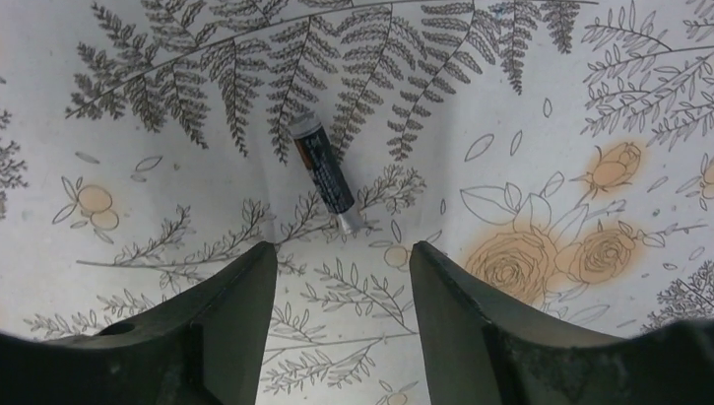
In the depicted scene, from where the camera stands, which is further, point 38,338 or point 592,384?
point 38,338

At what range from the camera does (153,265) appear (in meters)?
0.147

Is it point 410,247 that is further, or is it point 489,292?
point 410,247

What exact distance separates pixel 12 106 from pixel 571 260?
20.3cm

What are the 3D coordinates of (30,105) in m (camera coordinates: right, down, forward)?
(-0.095, -0.028, 0.120)

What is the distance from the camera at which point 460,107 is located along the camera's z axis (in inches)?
5.56

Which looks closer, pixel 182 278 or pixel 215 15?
pixel 215 15

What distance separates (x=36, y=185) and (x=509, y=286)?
17.4 cm

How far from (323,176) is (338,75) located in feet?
0.104

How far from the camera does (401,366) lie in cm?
18.6

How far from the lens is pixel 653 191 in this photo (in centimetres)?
16.8

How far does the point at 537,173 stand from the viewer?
0.156 meters

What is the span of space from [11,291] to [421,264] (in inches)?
5.53

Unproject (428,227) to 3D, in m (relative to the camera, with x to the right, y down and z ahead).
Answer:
(0.026, 0.009, 0.159)

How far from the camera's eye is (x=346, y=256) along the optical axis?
0.158 meters

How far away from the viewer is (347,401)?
0.622 feet

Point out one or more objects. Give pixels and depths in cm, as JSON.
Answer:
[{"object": "floral-printed tabletop", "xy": [71, 56], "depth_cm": 11.6}]

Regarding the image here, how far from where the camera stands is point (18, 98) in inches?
4.66
